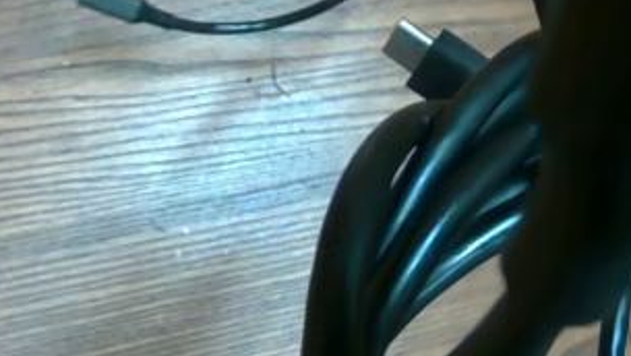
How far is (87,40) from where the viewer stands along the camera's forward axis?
0.970 feet

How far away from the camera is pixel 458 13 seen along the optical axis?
1.105ft

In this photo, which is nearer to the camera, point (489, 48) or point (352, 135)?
point (352, 135)

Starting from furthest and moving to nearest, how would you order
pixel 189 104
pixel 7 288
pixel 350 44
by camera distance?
pixel 350 44
pixel 189 104
pixel 7 288

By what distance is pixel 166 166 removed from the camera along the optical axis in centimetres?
29.5

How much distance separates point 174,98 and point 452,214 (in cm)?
22.9

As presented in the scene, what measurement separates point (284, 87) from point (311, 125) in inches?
0.83

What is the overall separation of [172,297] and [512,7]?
221 mm

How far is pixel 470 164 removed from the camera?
0.306 feet

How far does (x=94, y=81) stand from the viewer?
294 millimetres

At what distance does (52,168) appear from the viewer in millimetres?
285

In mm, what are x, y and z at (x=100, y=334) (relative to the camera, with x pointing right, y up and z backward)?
(-88, -64, -280)

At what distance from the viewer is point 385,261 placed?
8.7cm

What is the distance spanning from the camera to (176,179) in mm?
295

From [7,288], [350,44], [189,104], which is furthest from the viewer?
[350,44]

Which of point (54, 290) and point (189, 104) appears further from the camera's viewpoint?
point (189, 104)

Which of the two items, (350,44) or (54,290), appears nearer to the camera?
(54,290)

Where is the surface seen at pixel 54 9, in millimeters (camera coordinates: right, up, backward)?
(-113, 73, -294)

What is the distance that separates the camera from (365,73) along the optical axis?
321 mm

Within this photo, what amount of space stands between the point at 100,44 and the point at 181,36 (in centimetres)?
3.5

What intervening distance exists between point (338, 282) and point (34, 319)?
228 millimetres

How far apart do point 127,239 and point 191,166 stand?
0.04m

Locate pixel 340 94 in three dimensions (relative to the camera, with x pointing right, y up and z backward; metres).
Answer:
(0.012, 0.040, -0.317)
